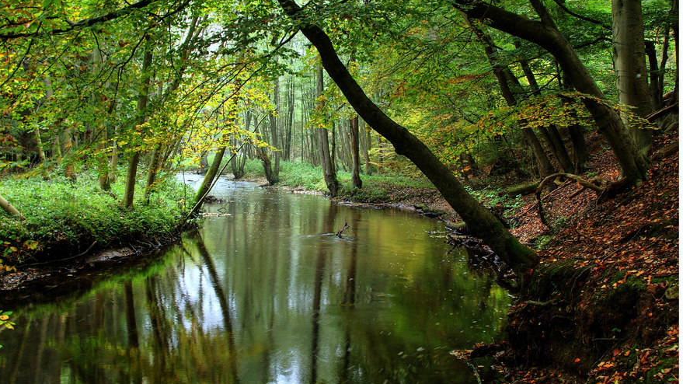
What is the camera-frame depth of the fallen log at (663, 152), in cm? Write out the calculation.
Opposite edges: (652, 160), (678, 145)
True size across the view ~ 43.8 cm
Apparent size = sqrt((678 - 652)**2 + (160 - 145)**2) = 30 px
Focal length ~ 410 px
Distance from the camera = focal length * true size / apparent size = 410 * 43.8 / 30 = 598.6 cm
